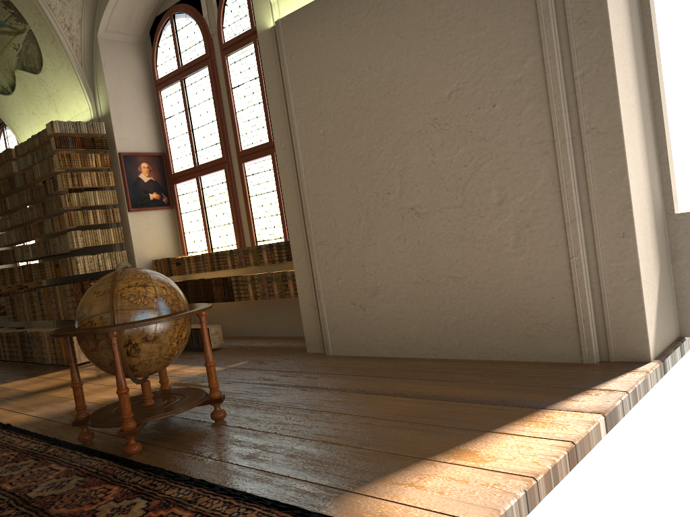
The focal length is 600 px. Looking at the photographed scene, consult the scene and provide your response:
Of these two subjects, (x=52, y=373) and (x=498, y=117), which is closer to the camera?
(x=498, y=117)

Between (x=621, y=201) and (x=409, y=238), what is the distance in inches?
81.5

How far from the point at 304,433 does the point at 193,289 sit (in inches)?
221

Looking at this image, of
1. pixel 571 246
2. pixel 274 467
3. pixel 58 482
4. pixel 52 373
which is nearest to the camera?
pixel 274 467

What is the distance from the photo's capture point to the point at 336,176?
6693mm

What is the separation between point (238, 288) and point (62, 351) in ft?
10.1

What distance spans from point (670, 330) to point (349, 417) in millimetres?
3008

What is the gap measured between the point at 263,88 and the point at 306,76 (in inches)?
78.8

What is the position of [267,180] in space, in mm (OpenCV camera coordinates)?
(-1152, -1340, 8921)

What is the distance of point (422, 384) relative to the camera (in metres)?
5.21

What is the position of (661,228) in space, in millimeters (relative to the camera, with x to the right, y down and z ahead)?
(2831, -375, 5347)

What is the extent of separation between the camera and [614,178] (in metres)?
4.84

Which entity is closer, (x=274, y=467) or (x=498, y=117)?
(x=274, y=467)

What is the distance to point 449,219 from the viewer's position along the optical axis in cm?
580

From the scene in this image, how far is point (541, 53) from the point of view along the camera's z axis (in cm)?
499

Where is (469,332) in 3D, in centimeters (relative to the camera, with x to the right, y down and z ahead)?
(122, 60, 584)

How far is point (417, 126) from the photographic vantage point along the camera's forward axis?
5.90 meters

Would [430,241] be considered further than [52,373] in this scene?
No

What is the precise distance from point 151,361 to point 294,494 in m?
1.91

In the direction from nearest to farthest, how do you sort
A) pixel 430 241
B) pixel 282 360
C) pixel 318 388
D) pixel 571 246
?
pixel 571 246 → pixel 318 388 → pixel 430 241 → pixel 282 360

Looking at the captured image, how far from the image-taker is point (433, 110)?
5.75 metres

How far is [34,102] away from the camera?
1114 cm

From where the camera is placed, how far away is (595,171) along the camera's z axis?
4.93 m
